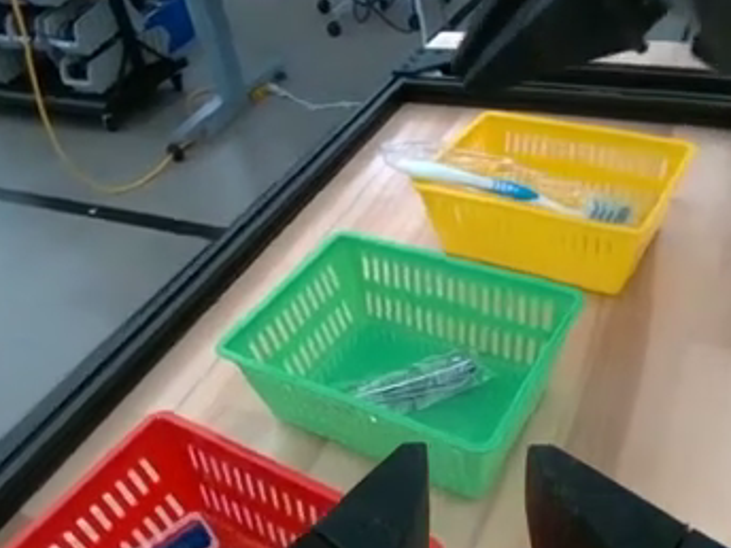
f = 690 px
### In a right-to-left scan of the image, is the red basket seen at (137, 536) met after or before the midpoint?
After

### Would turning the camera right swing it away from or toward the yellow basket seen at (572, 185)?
Toward

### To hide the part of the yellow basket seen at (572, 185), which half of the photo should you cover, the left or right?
Right

